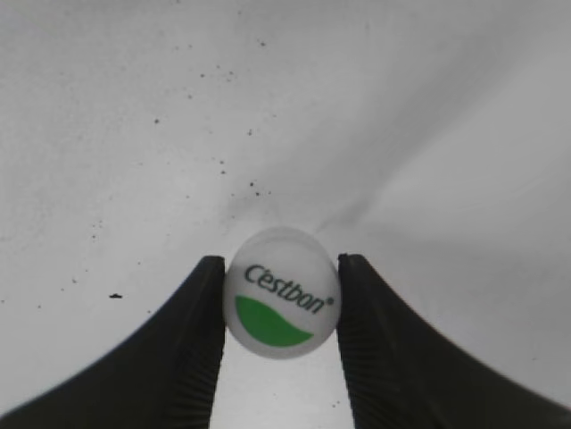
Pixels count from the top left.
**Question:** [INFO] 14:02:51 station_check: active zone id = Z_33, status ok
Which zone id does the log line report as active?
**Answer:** Z_33

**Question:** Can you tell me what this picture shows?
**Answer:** Two dark gripper fingers sit on either side of a white and green C'estbon cap, above a pale surface scattered with small dark specks.

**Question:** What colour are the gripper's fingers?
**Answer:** The gripper's fingers are black.

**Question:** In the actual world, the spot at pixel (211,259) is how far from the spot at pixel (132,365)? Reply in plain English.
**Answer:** The real-world distance between the spot at pixel (211,259) and the spot at pixel (132,365) is approximately 4.4 cm.

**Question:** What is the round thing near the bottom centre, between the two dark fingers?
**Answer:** It looks like a bottle cap with the word C'estbon printed on it.

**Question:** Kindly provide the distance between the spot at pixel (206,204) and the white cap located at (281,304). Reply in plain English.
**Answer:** In the real scene, the spot at pixel (206,204) and the white cap located at (281,304) are separated by 4.6 cm, point to point.

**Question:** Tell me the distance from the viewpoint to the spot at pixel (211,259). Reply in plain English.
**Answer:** Relative to the camera, the spot at pixel (211,259) sits at a depth of 11.3 cm.

